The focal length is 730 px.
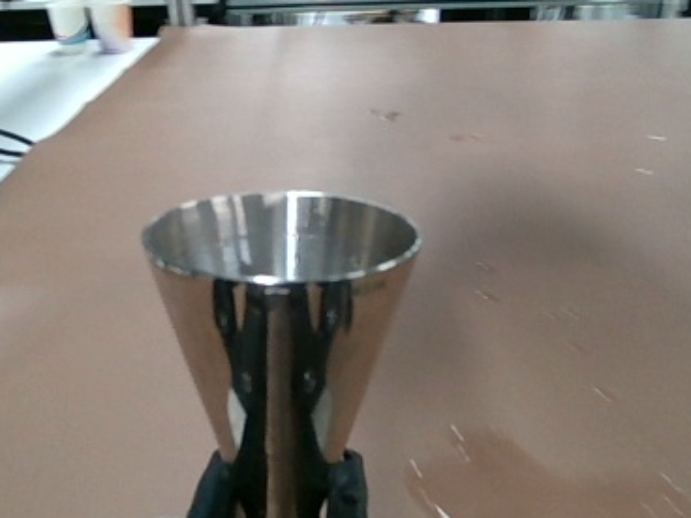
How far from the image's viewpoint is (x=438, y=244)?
0.56 meters

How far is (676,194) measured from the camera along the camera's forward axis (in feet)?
2.12

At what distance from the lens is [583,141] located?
77.6 centimetres

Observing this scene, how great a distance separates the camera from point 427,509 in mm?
329

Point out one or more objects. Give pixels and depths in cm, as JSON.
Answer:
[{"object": "jigger", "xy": [282, 331], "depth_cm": 10.6}]

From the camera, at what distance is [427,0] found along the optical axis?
194.5cm

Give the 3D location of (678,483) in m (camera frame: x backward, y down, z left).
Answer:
(-0.341, 0.104, -0.154)

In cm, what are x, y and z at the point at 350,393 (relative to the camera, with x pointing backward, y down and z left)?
(-12.0, 2.2, -0.1)

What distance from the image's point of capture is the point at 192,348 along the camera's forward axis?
11.5 centimetres

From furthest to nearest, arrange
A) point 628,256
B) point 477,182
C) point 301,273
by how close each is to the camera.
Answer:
point 477,182, point 628,256, point 301,273

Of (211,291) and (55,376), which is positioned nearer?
(211,291)

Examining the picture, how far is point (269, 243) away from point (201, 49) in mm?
1184

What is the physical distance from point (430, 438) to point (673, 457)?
0.12 meters

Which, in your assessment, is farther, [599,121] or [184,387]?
[599,121]

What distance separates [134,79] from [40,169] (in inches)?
14.67

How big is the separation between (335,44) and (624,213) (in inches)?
30.27

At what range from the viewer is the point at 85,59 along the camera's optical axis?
4.099ft

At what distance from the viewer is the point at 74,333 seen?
461 mm
